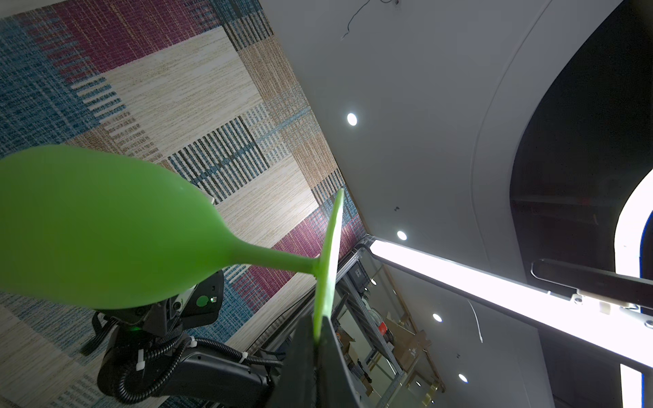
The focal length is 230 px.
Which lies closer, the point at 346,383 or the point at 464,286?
the point at 346,383

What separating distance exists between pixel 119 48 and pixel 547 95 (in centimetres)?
184.7

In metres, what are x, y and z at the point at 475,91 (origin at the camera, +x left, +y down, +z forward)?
(-0.972, -0.594, 1.370)

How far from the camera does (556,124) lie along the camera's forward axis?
1.348 meters

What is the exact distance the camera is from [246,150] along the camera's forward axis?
664 mm

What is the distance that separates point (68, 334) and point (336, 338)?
2.430 ft

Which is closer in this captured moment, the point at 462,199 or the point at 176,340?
the point at 176,340

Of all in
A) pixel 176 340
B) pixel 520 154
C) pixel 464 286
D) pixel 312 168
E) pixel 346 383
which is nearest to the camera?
pixel 346 383

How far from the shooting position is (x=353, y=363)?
2559 mm

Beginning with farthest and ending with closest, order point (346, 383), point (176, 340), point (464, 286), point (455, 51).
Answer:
point (455, 51) → point (464, 286) → point (176, 340) → point (346, 383)

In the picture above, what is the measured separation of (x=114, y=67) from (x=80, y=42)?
0.066 m

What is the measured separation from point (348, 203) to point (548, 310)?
56.7 cm

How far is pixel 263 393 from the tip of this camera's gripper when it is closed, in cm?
39.8

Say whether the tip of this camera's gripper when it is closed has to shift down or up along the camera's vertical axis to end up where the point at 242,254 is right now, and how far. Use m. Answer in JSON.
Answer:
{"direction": "up", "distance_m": 0.024}

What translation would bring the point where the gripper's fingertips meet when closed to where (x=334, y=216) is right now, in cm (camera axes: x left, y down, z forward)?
(-1.0, -4.3, 0.9)

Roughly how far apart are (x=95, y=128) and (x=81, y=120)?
0.027 meters

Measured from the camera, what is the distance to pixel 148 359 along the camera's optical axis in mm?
285

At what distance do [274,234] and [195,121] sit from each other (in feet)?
1.217

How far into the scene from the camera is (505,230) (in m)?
1.750

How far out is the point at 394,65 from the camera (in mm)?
1660

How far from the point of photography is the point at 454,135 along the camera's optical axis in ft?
5.302

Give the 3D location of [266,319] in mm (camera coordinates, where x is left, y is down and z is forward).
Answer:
(155, 374, 747)

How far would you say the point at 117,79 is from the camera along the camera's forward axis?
1.693 ft

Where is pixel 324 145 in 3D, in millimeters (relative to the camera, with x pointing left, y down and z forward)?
(-38, -168, 788)

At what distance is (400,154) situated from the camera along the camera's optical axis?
6.888 ft

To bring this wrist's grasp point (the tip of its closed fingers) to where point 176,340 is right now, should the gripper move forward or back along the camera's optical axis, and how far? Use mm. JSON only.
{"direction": "forward", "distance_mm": 226}
